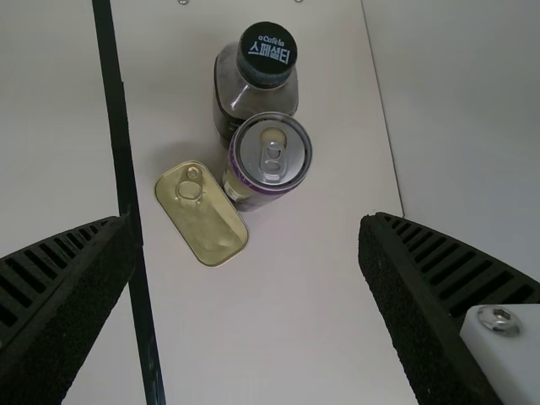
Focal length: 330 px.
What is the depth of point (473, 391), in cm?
5.4
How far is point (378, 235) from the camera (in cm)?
9.8
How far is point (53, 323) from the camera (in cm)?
6.9
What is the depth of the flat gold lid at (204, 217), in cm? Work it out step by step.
Actual span ≈ 10.0 cm
Edge pixels: (172, 168), (231, 256)
Apparent span = √((231 − 172)² + (256 − 168)²) = 106 px
Distance from the camera = focal length × actual span ÷ apparent span = 330 × 10.0 ÷ 106 = 31.1 cm
